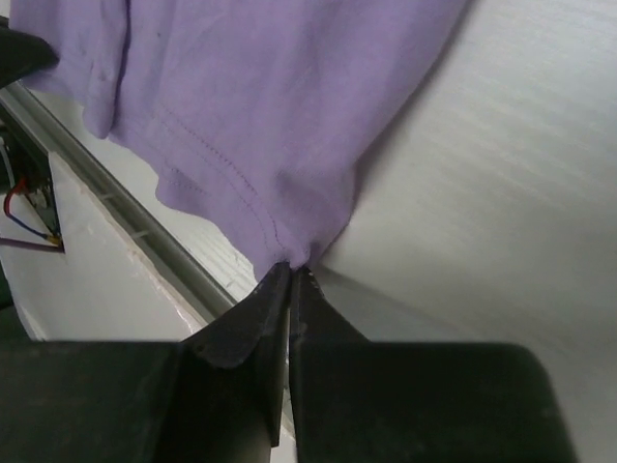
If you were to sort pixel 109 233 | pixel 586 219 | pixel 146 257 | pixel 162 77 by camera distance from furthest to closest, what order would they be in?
pixel 109 233 → pixel 146 257 → pixel 162 77 → pixel 586 219

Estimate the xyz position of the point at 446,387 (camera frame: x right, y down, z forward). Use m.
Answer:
(0.011, 0.012, 0.032)

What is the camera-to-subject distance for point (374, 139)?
0.374 feet

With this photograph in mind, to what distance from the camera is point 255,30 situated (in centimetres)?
13.3

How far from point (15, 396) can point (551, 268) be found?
101 mm

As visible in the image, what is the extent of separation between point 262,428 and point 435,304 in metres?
0.074

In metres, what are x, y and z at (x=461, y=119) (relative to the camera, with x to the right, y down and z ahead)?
(0.037, -0.027, 0.097)

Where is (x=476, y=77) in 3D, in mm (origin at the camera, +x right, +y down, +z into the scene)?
(39, -35, 92)

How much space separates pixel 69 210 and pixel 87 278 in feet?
0.214

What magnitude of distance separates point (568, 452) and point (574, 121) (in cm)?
7.3

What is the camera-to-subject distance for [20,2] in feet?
0.769

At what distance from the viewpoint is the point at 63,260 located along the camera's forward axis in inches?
16.31

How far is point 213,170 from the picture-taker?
0.167 m

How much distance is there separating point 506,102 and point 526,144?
10 millimetres

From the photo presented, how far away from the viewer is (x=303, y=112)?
12.5 cm

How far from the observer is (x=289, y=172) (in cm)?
13.3

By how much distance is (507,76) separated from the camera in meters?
0.088

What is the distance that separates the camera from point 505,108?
0.090m

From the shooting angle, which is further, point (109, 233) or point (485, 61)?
point (109, 233)

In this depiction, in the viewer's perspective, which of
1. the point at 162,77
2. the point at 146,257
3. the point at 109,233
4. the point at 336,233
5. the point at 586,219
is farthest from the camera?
the point at 109,233

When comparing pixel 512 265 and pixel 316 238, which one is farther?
pixel 316 238

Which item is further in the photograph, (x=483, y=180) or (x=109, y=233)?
(x=109, y=233)
